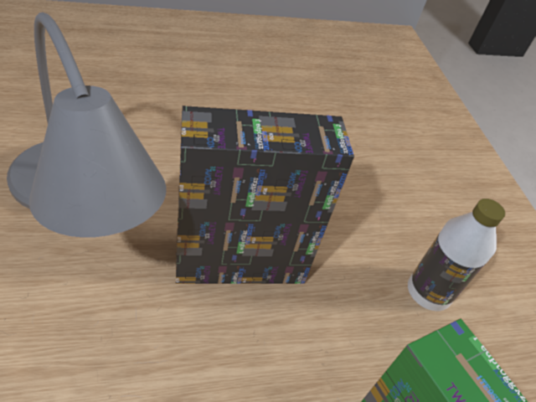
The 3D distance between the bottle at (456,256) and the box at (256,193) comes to 24.0 cm.
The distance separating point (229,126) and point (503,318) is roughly 43.9 cm.
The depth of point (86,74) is 82.7 cm.
